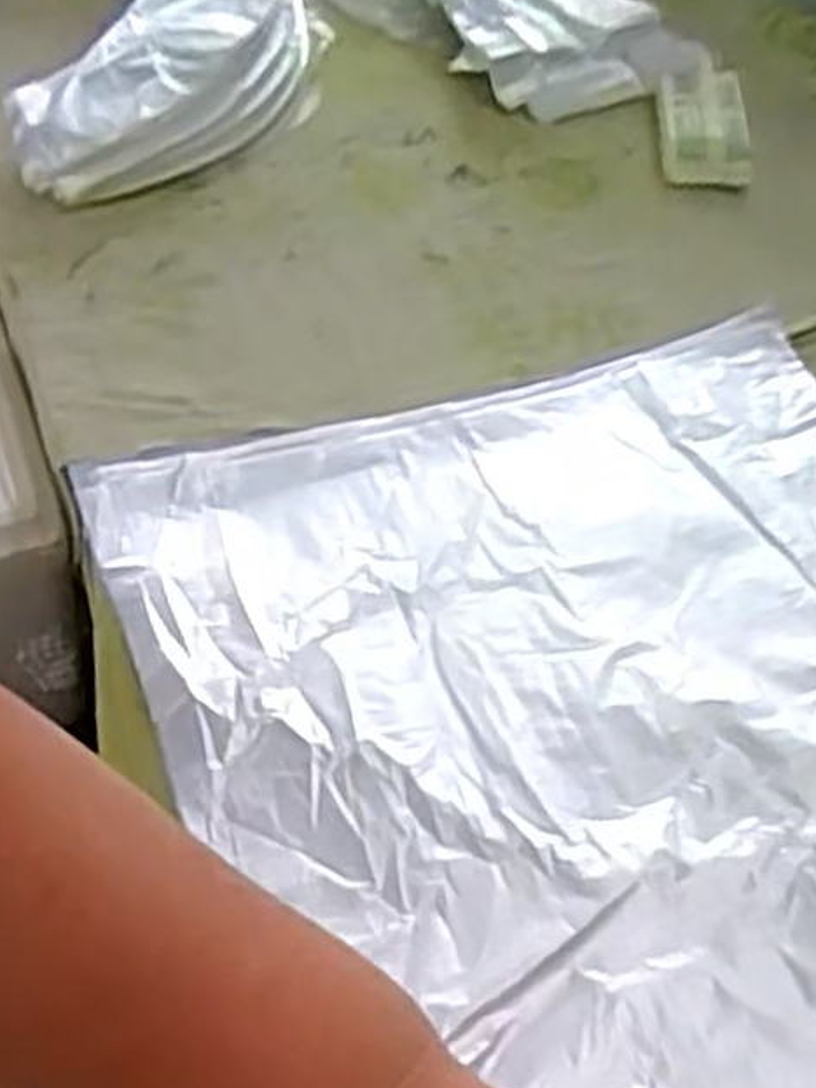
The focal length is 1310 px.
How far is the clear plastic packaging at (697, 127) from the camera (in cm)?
70.2
